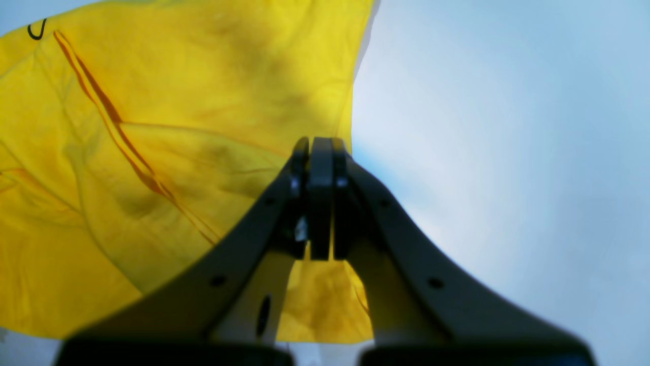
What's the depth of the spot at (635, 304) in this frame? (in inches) 6.9
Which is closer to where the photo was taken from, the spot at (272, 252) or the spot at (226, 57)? spot at (272, 252)
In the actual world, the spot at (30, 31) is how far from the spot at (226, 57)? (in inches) 5.4
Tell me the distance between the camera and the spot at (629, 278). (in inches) 6.8
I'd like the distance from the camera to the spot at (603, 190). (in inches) 6.7
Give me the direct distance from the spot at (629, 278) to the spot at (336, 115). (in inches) 8.4
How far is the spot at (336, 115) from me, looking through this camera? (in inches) 7.0
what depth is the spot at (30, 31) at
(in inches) 7.2
